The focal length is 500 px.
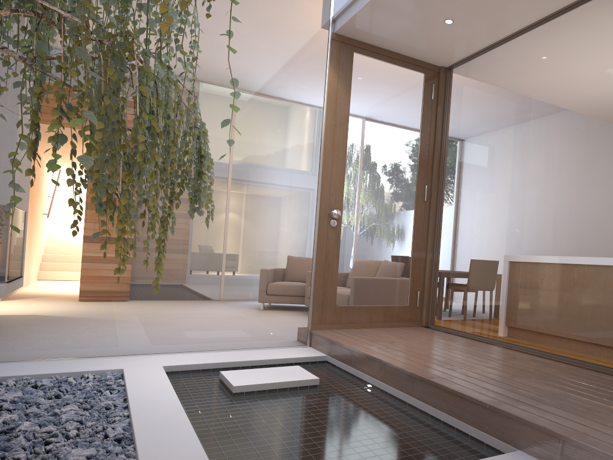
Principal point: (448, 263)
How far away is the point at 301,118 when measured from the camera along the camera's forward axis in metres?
4.05

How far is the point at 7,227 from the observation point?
3.06 m

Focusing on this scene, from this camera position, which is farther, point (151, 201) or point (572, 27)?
point (572, 27)

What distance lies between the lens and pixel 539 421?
203cm

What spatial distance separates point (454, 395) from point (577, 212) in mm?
1558

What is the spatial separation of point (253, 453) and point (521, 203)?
8.33ft

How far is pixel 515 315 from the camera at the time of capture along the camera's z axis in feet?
12.5

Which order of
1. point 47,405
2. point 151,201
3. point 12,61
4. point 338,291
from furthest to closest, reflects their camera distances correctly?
1. point 338,291
2. point 12,61
3. point 47,405
4. point 151,201

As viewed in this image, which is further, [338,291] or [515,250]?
[338,291]

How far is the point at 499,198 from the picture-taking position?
4.04 m

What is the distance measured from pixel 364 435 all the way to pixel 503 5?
9.87 ft

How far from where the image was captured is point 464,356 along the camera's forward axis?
11.1 feet

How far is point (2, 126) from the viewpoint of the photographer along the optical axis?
9.93ft

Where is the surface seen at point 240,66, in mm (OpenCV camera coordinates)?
(-1586, -1482, 3772)

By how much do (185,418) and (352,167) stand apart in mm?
2588

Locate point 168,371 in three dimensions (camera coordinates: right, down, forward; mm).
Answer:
(-1789, 689, 3244)

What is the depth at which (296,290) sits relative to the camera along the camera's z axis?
408cm

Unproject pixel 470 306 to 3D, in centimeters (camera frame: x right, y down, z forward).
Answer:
(19, 36, 427)

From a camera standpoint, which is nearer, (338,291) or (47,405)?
(47,405)

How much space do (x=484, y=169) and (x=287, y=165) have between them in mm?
1601

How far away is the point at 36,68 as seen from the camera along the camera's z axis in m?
1.56

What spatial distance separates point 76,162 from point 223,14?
4.76ft

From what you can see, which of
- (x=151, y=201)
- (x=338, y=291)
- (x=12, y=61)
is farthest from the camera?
(x=338, y=291)
